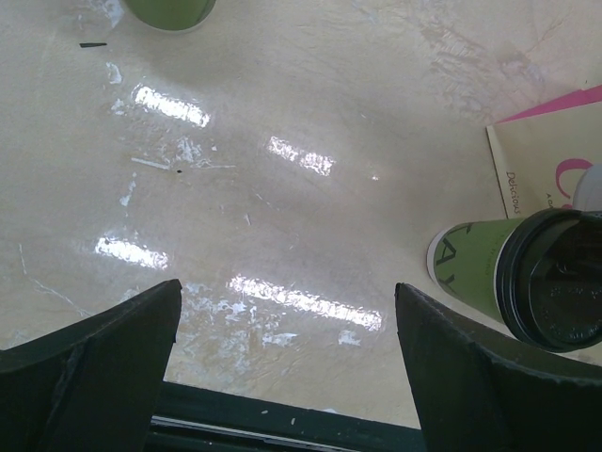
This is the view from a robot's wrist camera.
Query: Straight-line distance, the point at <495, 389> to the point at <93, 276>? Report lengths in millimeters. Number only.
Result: 277
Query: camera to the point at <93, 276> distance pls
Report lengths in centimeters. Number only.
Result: 26.8
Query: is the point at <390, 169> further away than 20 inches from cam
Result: No
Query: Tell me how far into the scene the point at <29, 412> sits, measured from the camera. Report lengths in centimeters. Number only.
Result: 6.6
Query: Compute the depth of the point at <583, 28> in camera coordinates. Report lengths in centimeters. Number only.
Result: 33.1
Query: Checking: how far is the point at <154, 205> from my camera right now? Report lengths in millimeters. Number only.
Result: 271
